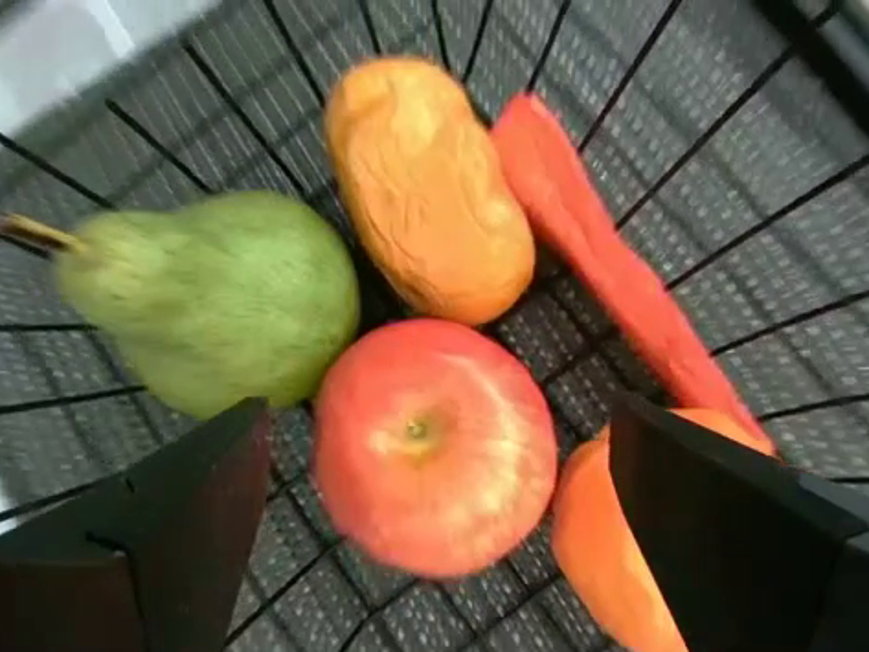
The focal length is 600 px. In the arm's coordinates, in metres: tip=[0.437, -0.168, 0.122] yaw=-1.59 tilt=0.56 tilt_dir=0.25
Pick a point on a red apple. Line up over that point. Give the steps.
Red apple: pixel (436, 447)
Going straight down, the gripper lands at: (465, 430)
Gap right in the picture ~ -0.008 m
Gap up in the picture ~ -0.005 m
Picture right, in the arm's axes = (cos(yaw), sin(yaw)) = (cos(-1.59), sin(-1.59)) = (-0.019, -1.000)
Picture up, in the arm's axes = (-sin(yaw), cos(yaw)) = (1.000, -0.019)
Move = gap right * picture right + gap up * picture up = -0.008 * (-0.019, -1.000) + (-0.005) * (1.000, -0.019) = (-0.005, 0.008) m
Goal = tip + move = (0.437, -0.168) + (-0.005, 0.008) = (0.432, -0.160) m
Distance to move = sqrt((-0.005)**2 + 0.008**2) = 0.009 m
Lined up before moving (within 0.02 m)? 0.009 < 0.02, so yes
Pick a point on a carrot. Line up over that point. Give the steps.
Carrot: pixel (601, 276)
Going straight down, the gripper lands at: (465, 430)
Gap right in the picture ~ 0.043 m
Gap up in the picture ~ 0.050 m
Picture right, in the arm's axes = (cos(yaw), sin(yaw)) = (cos(-1.59), sin(-1.59)) = (-0.019, -1.000)
Picture up, in the arm's axes = (-sin(yaw), cos(yaw)) = (1.000, -0.019)
Move = gap right * picture right + gap up * picture up = 0.043 * (-0.019, -1.000) + 0.050 * (1.000, -0.019) = (0.049, -0.044) m
Goal = tip + move = (0.437, -0.168) + (0.049, -0.044) = (0.486, -0.212) m
Distance to move = sqrt(0.049**2 + (-0.044)**2) = 0.066 m
Lined up before moving (within 0.02 m)? 0.066 >= 0.02, so no
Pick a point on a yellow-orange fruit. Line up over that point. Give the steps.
Yellow-orange fruit: pixel (427, 184)
Going straight down, the gripper lands at: (465, 430)
Gap right in the picture ~ -0.010 m
Gap up in the picture ~ 0.070 m
Picture right, in the arm's axes = (cos(yaw), sin(yaw)) = (cos(-1.59), sin(-1.59)) = (-0.019, -1.000)
Picture up, in the arm's axes = (-sin(yaw), cos(yaw)) = (1.000, -0.019)
Move = gap right * picture right + gap up * picture up = -0.010 * (-0.019, -1.000) + 0.070 * (1.000, -0.019) = (0.070, 0.009) m
Goal = tip + move = (0.437, -0.168) + (0.070, 0.009) = (0.507, -0.159) m
Distance to move = sqrt(0.070**2 + 0.009**2) = 0.071 m
Lined up before moving (within 0.02 m)? 0.071 >= 0.02, so no
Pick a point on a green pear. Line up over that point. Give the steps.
Green pear: pixel (208, 302)
Going straight down, the gripper lands at: (465, 430)
Gap right in the picture ~ -0.068 m
Gap up in the picture ~ 0.033 m
Picture right, in the arm's axes = (cos(yaw), sin(yaw)) = (cos(-1.59), sin(-1.59)) = (-0.019, -1.000)
Picture up, in the arm's axes = (-sin(yaw), cos(yaw)) = (1.000, -0.019)
Move = gap right * picture right + gap up * picture up = -0.068 * (-0.019, -1.000) + 0.033 * (1.000, -0.019) = (0.034, 0.067) m
Goal = tip + move = (0.437, -0.168) + (0.034, 0.067) = (0.471, -0.101) m
Distance to move = sqrt(0.034**2 + 0.067**2) = 0.075 m
Lined up before moving (within 0.02 m)? 0.075 >= 0.02, so no
